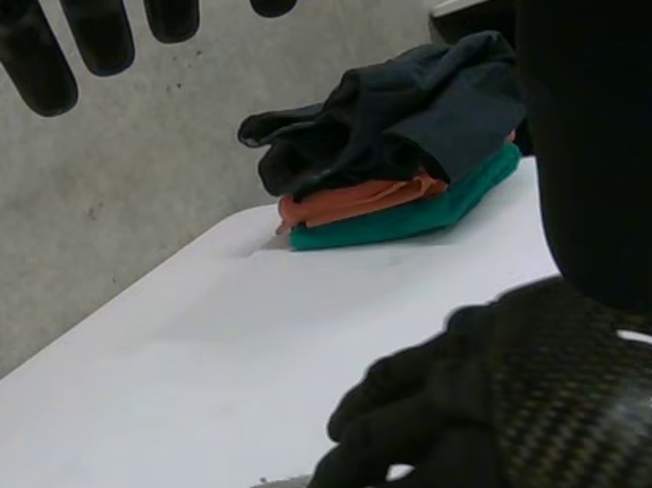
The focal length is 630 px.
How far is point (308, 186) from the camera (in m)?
0.620
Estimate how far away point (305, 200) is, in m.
0.641
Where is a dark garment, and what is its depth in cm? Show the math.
Location: (440, 108)
Edge pixels: (366, 67), (404, 179)
Size in the image = sqrt((404 - 366)^2 + (179 - 67)^2) = 118 px
True size ≈ 10.4 cm
Depth = focal length * true size / size in the image = 630 * 10.4 / 118 = 55.5 cm
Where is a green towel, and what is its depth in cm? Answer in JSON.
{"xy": [422, 216], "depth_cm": 57.4}
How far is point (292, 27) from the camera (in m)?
1.157
